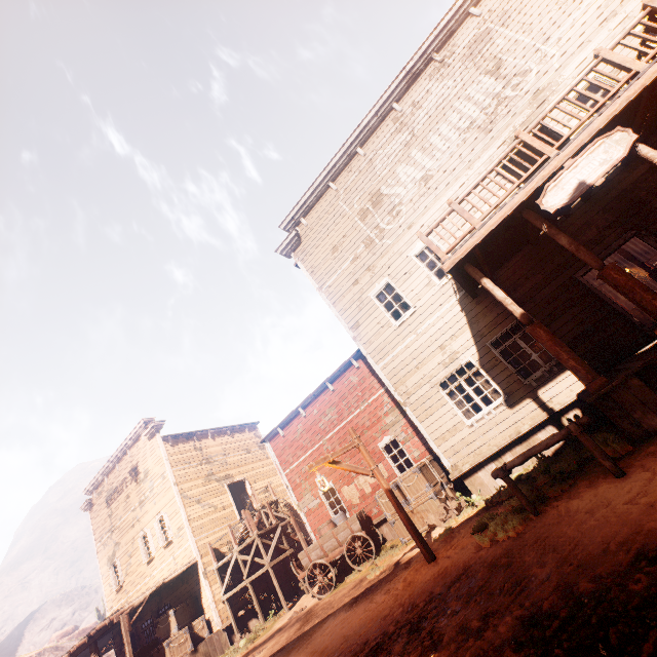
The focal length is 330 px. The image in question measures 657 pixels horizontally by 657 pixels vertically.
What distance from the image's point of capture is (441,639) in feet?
13.3

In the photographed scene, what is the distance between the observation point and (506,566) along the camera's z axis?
4738mm

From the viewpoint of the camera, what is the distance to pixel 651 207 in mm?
8219

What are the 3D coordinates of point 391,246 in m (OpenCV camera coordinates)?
(2.31, -2.99, 12.03)

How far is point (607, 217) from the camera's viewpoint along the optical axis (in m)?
8.67

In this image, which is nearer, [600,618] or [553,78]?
[600,618]

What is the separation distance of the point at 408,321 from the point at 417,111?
787cm

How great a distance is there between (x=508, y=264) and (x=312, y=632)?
11.4 meters

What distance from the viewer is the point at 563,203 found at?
6469 millimetres

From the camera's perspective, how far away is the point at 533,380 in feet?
29.8

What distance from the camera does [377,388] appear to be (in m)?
14.7

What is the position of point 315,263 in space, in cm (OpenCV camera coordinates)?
(-54, -275, 1388)

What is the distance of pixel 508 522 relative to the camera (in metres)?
5.82

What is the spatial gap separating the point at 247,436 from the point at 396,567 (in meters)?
18.0

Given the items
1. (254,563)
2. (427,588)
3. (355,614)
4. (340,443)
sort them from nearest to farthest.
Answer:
(427,588) < (355,614) < (340,443) < (254,563)

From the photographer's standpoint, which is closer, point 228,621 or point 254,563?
point 228,621

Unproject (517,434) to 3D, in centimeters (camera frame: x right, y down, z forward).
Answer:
(523, 293, 907)

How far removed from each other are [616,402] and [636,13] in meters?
10.7

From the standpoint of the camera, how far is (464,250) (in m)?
7.38

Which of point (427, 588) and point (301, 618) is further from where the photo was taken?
point (301, 618)

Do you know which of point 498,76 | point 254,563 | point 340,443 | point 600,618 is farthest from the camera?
point 254,563

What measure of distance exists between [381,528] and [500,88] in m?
16.9

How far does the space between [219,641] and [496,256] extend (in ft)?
65.4
